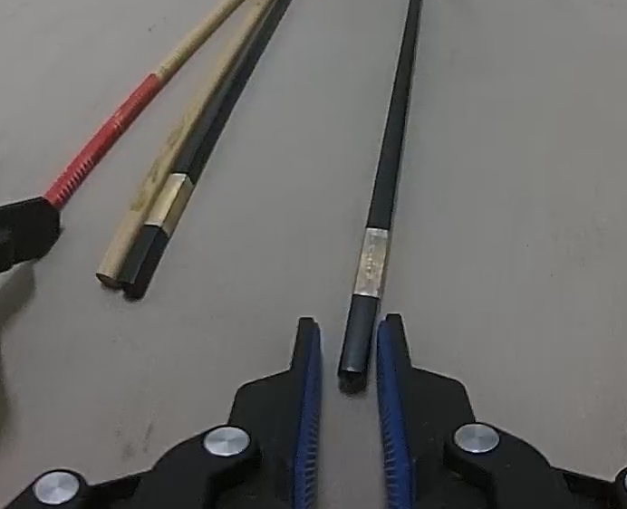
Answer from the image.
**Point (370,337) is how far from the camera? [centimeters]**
It's about 12.9 centimeters away.

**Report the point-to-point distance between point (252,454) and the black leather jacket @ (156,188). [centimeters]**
This photo doesn't show any black leather jacket.

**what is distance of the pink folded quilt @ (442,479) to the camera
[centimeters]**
This photo doesn't show any pink folded quilt.

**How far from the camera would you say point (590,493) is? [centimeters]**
It's roughly 7.1 centimeters from the lens.

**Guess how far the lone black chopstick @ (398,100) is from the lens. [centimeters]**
17.8 centimeters, roughly.

